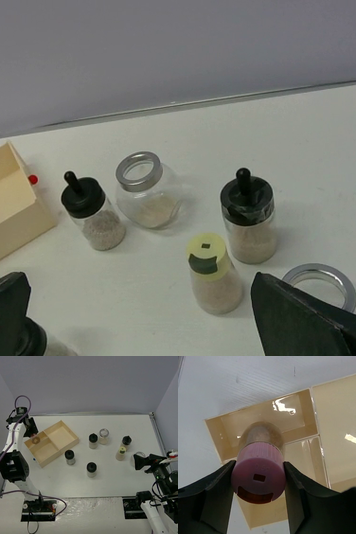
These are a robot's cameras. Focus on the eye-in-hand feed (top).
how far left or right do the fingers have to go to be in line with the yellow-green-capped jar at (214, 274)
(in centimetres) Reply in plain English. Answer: Seen from the wrist camera, the yellow-green-capped jar at (214, 274) is offset from the fingertips by 8.5 centimetres right.
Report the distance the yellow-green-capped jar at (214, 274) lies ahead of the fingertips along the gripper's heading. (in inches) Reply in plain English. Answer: Along where the gripper points, the separation between its tips and the yellow-green-capped jar at (214, 274) is 6.0 inches.
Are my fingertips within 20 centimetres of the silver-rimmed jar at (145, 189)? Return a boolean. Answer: False
